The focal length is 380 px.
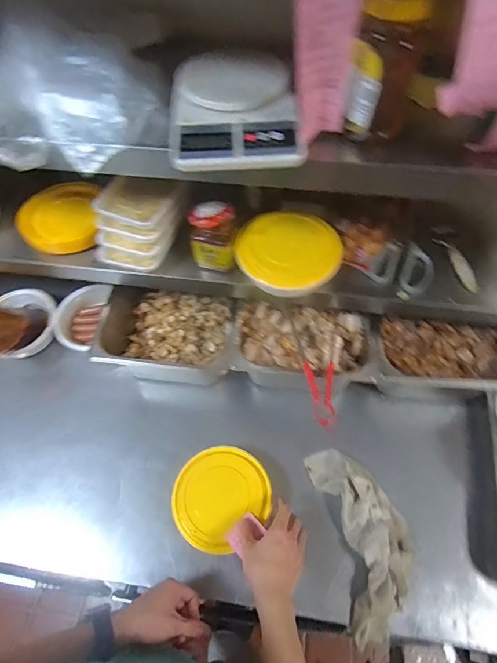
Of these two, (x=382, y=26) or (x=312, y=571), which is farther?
(x=312, y=571)

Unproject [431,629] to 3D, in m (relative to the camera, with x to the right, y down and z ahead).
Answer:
(0.293, 0.475, 0.613)

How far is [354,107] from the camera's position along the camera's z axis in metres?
0.430

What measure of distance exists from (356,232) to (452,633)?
0.679 m

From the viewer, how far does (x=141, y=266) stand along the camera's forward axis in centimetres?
67.4

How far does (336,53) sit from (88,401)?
76.2cm

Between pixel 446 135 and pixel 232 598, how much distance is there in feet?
2.513

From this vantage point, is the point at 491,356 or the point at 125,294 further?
the point at 125,294

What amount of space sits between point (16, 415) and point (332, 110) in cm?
84.5

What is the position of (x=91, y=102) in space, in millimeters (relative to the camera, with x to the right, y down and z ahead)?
(-194, -283, 474)

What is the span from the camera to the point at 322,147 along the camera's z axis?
0.490 metres

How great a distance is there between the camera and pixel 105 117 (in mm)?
478

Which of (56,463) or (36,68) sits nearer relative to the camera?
(36,68)

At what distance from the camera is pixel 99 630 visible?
48.3 cm

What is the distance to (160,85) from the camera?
1.761 ft

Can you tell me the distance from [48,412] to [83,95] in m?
0.634

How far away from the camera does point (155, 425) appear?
0.801m

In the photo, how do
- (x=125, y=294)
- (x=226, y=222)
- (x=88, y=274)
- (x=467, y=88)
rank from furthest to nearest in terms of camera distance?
(x=125, y=294)
(x=88, y=274)
(x=226, y=222)
(x=467, y=88)

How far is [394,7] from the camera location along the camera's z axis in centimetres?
36.1

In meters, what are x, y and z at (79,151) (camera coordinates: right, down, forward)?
(-0.209, -0.222, 0.475)

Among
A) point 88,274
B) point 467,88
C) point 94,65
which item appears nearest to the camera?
point 467,88

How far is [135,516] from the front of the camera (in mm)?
713

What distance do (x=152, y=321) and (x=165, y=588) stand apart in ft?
1.675
